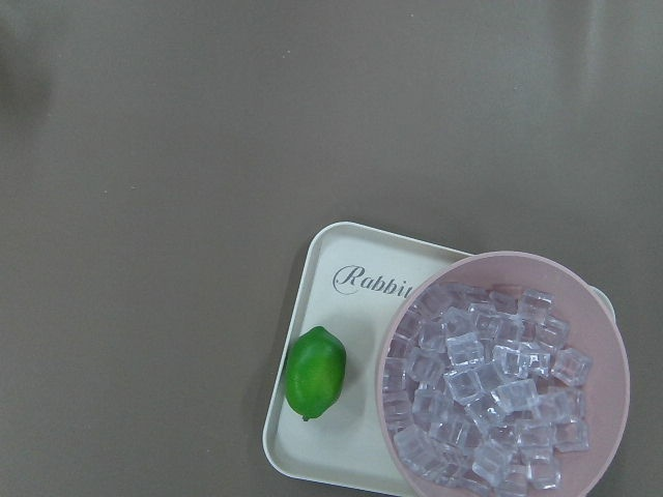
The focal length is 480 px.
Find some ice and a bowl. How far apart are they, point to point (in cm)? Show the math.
Ice: pixel (572, 367), depth ≈ 39.6 cm
Bowl: pixel (595, 335), depth ≈ 38.4 cm
Offset across the image ≈ 3.0 cm
Depth offset = 39.6 − 38.4 = 1.2 cm
Total distance = √(offset across the image² + depth offset²) = √(3.0² + 1.2²) = 3.2 cm
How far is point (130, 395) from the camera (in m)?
0.395
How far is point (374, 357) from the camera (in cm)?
43.0
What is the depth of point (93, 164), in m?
0.403
